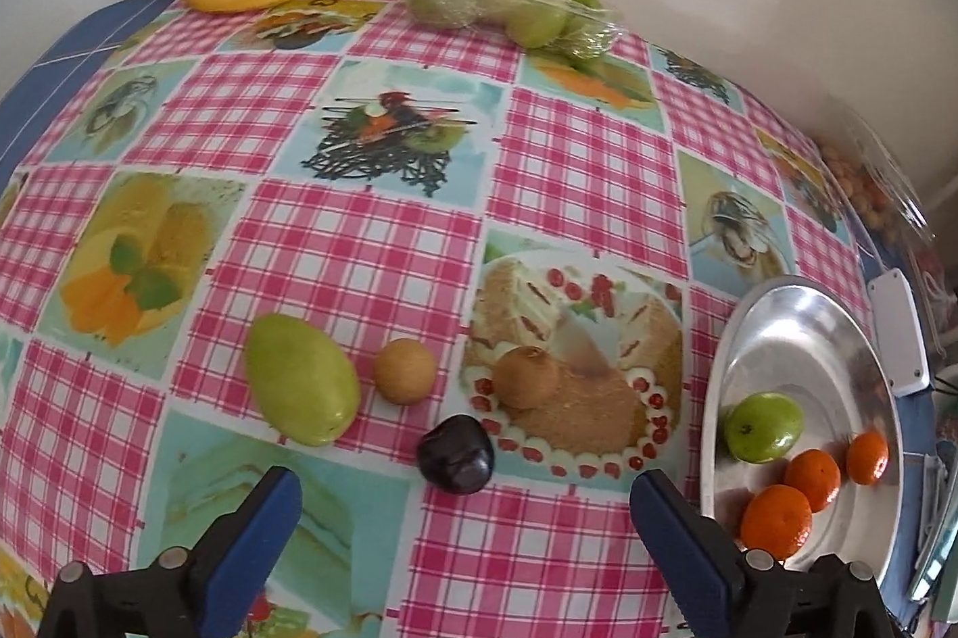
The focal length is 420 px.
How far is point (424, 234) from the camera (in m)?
0.19
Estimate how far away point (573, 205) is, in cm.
21.5
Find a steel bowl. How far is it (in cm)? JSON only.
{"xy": [793, 307], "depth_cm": 19.5}
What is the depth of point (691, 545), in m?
0.07
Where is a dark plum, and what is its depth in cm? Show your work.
Position in the image: (456, 462)
Endpoints: (434, 427), (483, 489)
Span in pixels = √((483 − 434)² + (489 − 427)²) = 79 px
Physical span ≈ 2.9 cm
Distance from the camera = focal length × physical span / span in pixels = 420 × 2.9 / 79 = 15.4 cm
